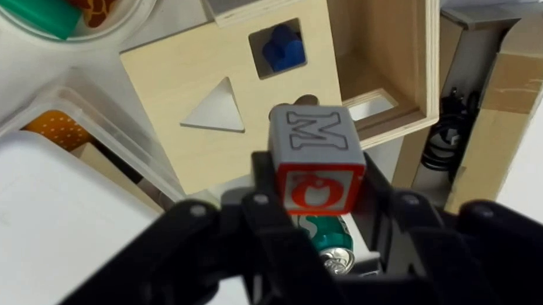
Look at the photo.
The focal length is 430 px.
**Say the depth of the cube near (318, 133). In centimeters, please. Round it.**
approximately 16 cm

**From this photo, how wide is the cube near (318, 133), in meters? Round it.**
approximately 0.03 m

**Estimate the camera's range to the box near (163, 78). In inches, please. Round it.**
approximately 11 in

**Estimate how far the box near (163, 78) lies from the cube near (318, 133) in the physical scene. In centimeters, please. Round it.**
approximately 14 cm

